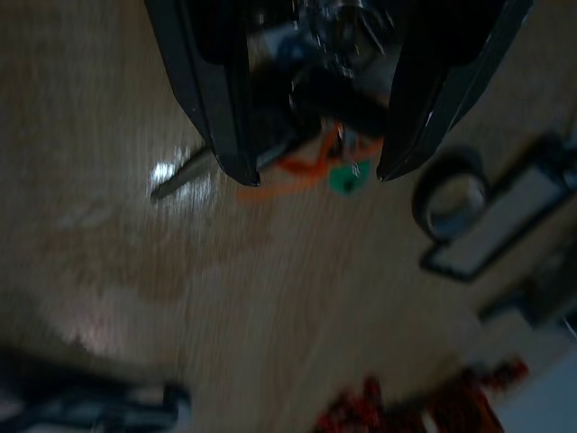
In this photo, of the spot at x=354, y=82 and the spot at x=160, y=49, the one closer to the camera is the spot at x=160, y=49.
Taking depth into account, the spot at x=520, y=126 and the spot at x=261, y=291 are 170 mm apart.
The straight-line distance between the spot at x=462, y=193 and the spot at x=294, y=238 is 101 mm.
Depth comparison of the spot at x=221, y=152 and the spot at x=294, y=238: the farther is the spot at x=294, y=238.
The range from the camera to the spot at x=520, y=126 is 189 mm.
